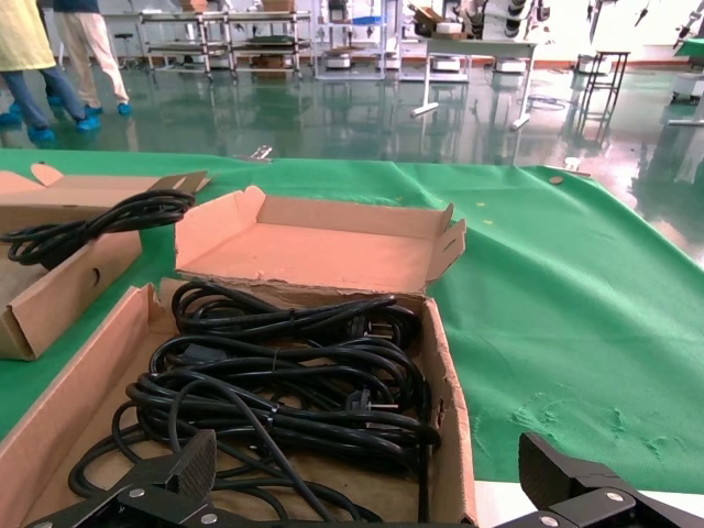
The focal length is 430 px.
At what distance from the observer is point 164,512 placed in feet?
0.304

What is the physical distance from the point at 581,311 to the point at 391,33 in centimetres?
444.6

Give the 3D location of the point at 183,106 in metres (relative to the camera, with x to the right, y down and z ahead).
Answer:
(-1.483, -1.386, 3.711)

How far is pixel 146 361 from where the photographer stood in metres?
0.339

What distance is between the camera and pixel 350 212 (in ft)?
1.712

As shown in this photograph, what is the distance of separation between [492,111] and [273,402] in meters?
3.519

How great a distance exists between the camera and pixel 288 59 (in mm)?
4469

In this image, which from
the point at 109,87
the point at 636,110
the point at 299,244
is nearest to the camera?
the point at 299,244

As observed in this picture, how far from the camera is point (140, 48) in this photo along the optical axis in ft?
16.160

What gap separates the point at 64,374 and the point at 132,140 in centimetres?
324.4

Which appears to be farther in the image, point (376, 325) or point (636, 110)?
point (636, 110)

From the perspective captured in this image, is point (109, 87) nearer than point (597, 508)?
No

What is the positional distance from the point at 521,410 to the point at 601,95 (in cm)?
423.2

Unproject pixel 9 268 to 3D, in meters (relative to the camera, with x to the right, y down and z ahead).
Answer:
(-0.363, 0.003, 0.448)

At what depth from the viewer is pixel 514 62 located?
4061 mm

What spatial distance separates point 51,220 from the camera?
0.469m

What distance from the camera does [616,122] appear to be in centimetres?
311.9

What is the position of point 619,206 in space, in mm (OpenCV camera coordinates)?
(345, -78, 555)

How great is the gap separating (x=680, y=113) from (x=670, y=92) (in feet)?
2.067

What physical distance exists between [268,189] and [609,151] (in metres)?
2.746

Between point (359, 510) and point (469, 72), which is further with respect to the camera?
point (469, 72)

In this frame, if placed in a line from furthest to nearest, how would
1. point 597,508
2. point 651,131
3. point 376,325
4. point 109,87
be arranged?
point 109,87 > point 651,131 > point 376,325 > point 597,508

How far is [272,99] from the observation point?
380.9cm
